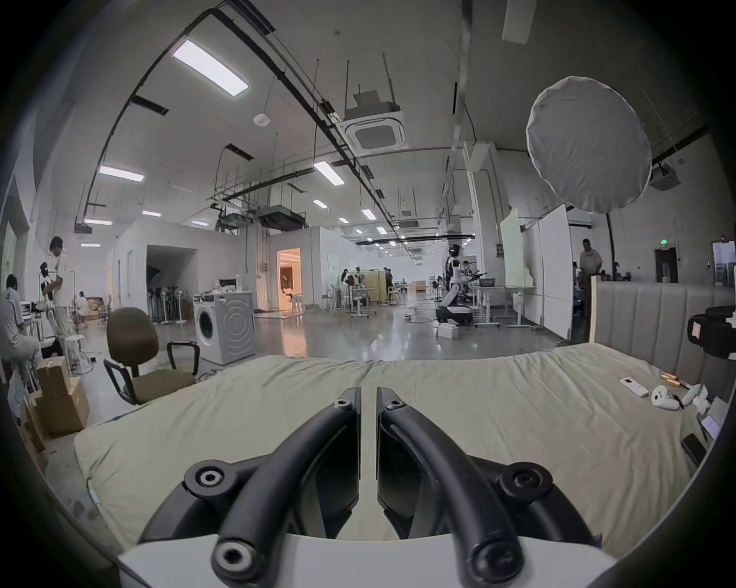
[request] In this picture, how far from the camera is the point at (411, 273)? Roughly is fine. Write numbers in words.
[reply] Seven hundred thirty-nine centimetres.
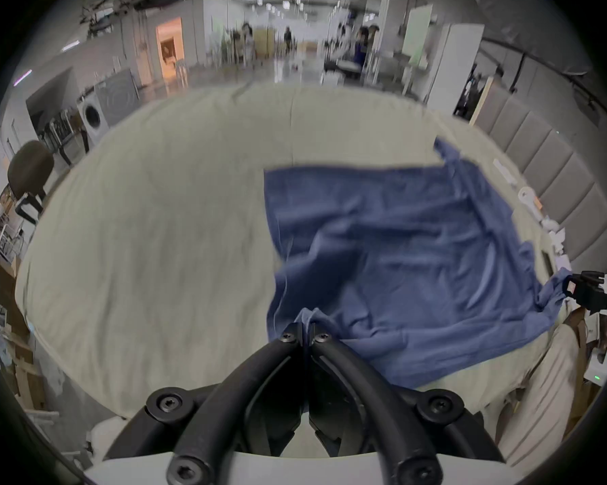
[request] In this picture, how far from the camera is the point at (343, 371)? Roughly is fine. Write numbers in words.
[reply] Six centimetres.
